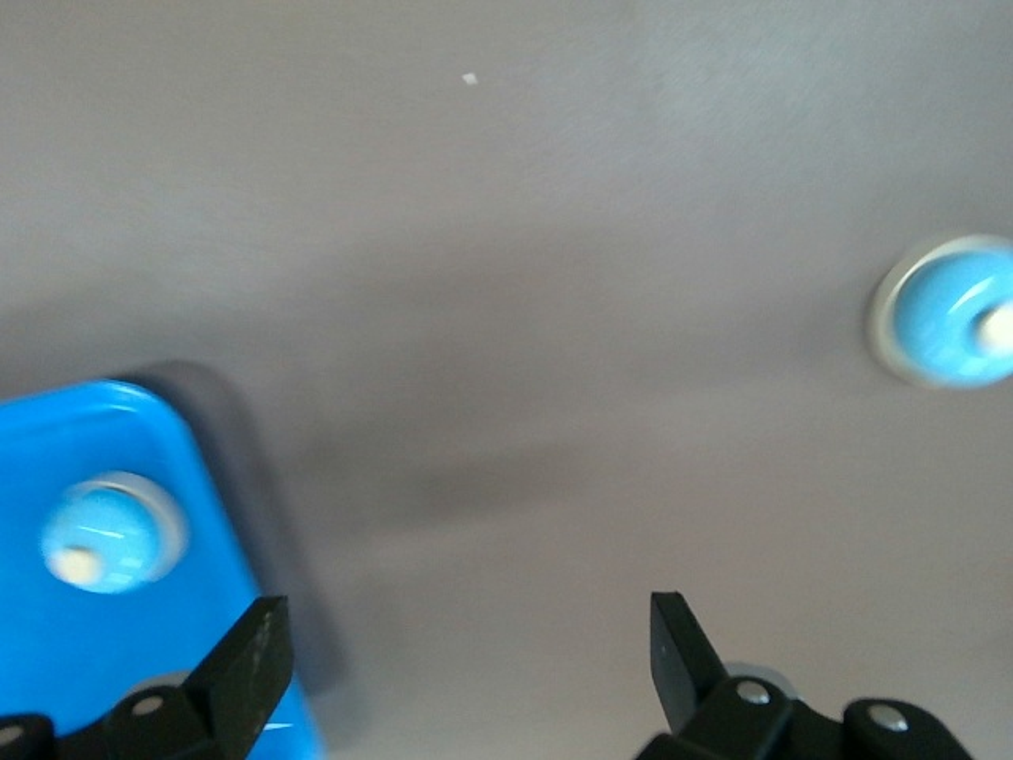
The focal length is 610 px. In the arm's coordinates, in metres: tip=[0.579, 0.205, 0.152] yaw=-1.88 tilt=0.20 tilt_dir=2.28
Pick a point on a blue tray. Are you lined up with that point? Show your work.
Blue tray: pixel (79, 648)
Where the gripper would land: (517, 416)
Error right in the picture ≈ -0.272 m
Error up in the picture ≈ -0.156 m
Picture right, in the arm's axes = (cos(yaw), sin(yaw)) = (cos(-1.88), sin(-1.88)) = (-0.304, -0.953)
Picture up, in the arm's axes = (-sin(yaw), cos(yaw)) = (0.953, -0.304)
Move = error right · picture right + error up · picture up = -0.272 · (-0.304, -0.953) + (-0.156) · (0.953, -0.304) = (-0.066, 0.307) m
Target = tip + move = (0.579, 0.205) + (-0.066, 0.307) = (0.513, 0.512) m
Distance to move = √((-0.066)² + 0.307²) = 0.314 m
Lined up (within 0.02 m)? 0.314 ≥ 0.02, so no
